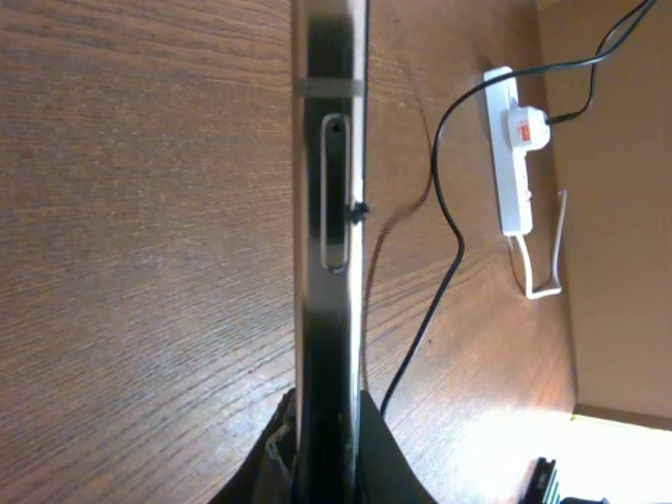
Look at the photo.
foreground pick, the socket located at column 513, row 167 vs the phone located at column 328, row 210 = The phone
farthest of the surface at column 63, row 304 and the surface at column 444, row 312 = The surface at column 444, row 312
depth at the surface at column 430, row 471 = 14.5 in
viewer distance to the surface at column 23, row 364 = 5.7 in
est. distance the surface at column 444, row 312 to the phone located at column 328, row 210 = 14.5 in
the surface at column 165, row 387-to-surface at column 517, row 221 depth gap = 14.8 in
